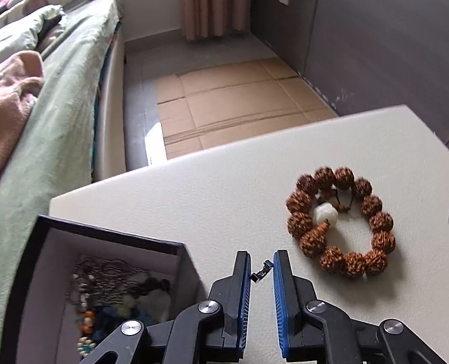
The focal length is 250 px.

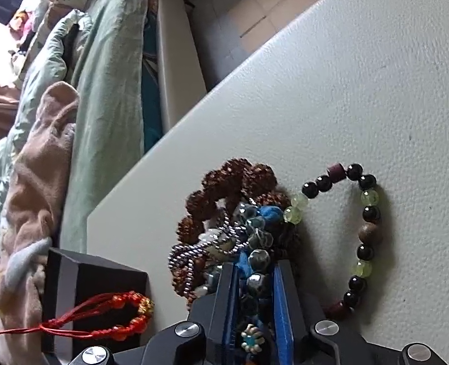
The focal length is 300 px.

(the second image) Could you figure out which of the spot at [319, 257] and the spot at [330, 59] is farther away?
The spot at [330, 59], it's more distant.
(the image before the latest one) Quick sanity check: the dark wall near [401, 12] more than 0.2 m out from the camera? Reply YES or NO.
YES
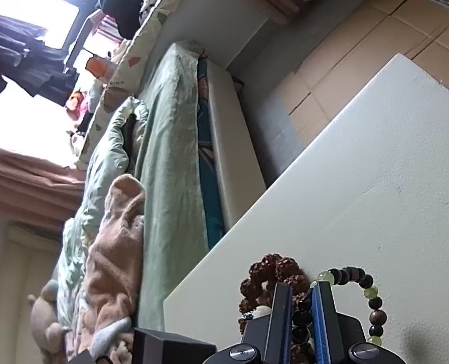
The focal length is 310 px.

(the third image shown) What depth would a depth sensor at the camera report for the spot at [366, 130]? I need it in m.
Approximately 0.214 m.
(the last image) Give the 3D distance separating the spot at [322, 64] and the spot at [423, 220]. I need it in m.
approx 1.070 m
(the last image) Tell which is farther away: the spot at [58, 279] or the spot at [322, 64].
The spot at [58, 279], it's more distant.
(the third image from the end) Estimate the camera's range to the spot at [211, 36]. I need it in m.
1.420 m, roughly.
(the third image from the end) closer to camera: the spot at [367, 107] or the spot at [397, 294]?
The spot at [397, 294].
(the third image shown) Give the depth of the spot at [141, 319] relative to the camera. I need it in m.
Roughly 0.493 m.
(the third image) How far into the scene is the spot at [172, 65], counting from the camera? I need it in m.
About 1.187 m from the camera.
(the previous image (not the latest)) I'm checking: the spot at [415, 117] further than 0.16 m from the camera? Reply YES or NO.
NO
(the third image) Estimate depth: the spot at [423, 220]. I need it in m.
0.150 m from the camera.
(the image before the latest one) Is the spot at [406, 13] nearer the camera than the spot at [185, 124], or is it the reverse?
That's the spot at [406, 13].
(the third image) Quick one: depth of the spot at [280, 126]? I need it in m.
That's 1.158 m.
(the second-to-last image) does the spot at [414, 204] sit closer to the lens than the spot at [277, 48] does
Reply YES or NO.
YES
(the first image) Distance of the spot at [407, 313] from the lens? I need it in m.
Maybe 0.126 m.
